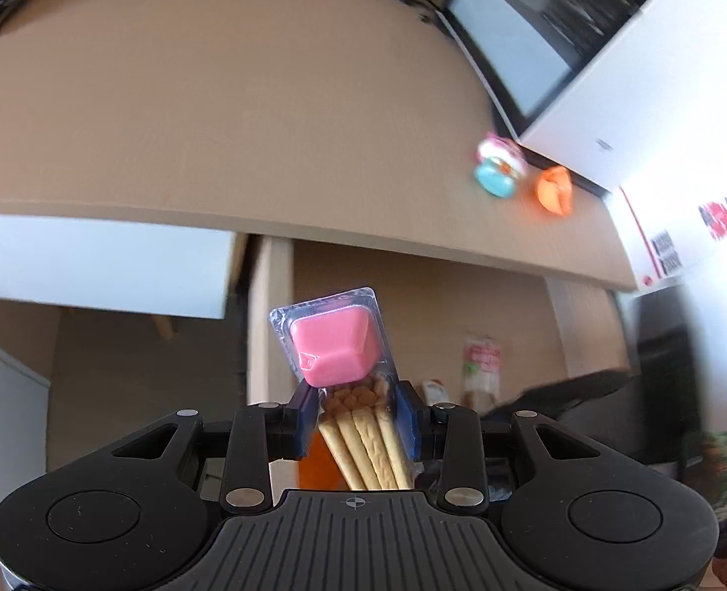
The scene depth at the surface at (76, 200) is 18.4 cm.
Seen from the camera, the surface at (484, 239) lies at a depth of 31.6 cm.
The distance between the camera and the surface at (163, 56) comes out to 26.1 cm.
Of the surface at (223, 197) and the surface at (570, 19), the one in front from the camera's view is the surface at (223, 197).
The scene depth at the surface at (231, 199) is 23.1 cm.
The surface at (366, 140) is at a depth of 30.9 cm.
